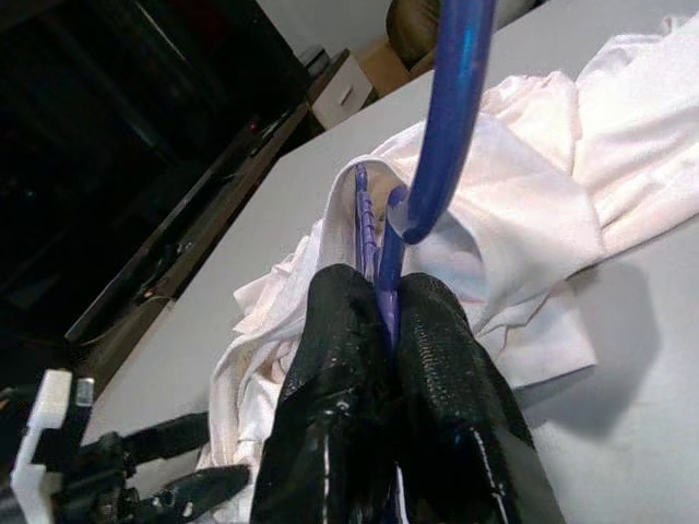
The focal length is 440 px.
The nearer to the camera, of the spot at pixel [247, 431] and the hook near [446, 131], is the hook near [446, 131].
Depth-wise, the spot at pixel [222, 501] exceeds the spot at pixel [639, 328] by 3 inches.
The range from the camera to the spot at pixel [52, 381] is 10 inches.
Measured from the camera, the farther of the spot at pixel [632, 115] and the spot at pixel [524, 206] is the spot at pixel [632, 115].
